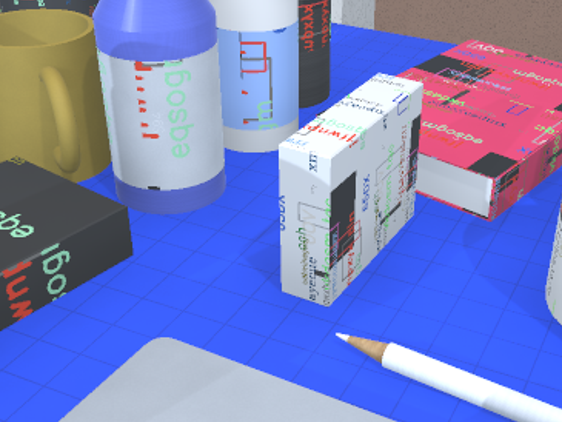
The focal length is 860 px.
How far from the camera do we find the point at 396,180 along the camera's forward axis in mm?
426

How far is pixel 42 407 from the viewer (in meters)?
0.34

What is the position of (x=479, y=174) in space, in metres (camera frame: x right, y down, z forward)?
(0.106, -0.019, 0.449)

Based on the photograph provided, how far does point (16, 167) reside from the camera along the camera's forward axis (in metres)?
0.46

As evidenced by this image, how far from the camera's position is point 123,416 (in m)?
0.32

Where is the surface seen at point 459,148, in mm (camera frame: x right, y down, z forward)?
(100, -35, 474)

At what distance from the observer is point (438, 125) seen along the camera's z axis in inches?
19.69

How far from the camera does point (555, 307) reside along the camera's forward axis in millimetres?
372

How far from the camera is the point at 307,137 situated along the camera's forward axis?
1.214 ft

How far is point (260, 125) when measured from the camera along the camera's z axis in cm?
52.2

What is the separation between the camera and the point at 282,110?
0.52m
